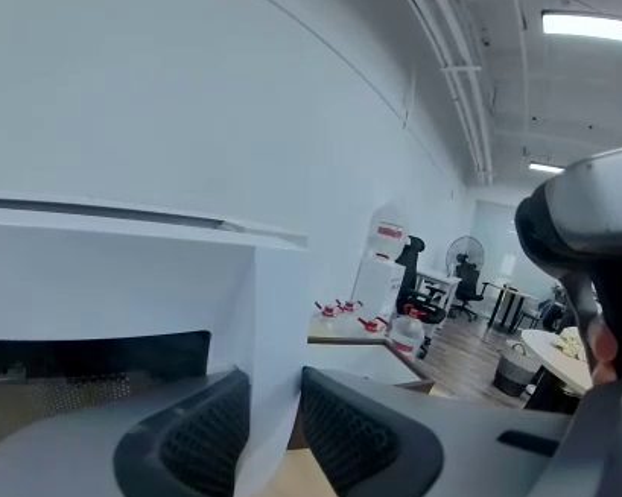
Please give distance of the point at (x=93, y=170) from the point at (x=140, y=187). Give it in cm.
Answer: 19.0 cm
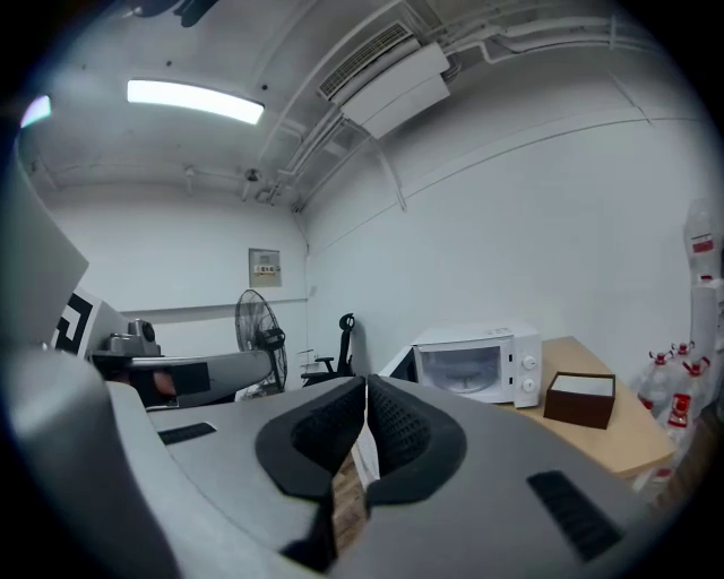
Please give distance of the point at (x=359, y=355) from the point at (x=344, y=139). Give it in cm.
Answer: 296.2 cm
